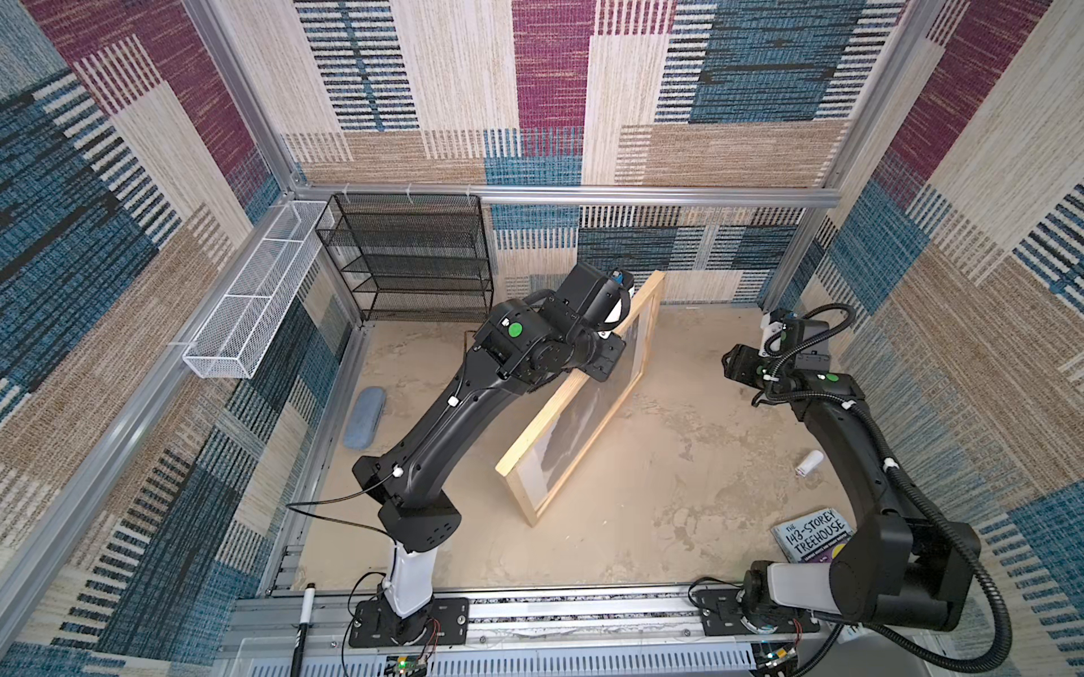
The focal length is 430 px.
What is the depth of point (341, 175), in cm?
94.5
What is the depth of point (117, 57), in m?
0.573
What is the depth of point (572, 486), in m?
0.911
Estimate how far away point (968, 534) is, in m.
0.408
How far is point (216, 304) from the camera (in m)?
0.702
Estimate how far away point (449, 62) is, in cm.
77.5
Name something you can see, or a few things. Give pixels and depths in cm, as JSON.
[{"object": "blue grey glasses case", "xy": [365, 416], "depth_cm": 98.3}, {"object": "white wire mesh basket", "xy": [233, 337], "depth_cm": 72.0}]
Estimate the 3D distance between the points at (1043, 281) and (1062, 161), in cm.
15.1
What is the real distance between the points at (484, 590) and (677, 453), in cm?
52.5
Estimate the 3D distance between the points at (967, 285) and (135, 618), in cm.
131.1
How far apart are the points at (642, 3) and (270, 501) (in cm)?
115.2
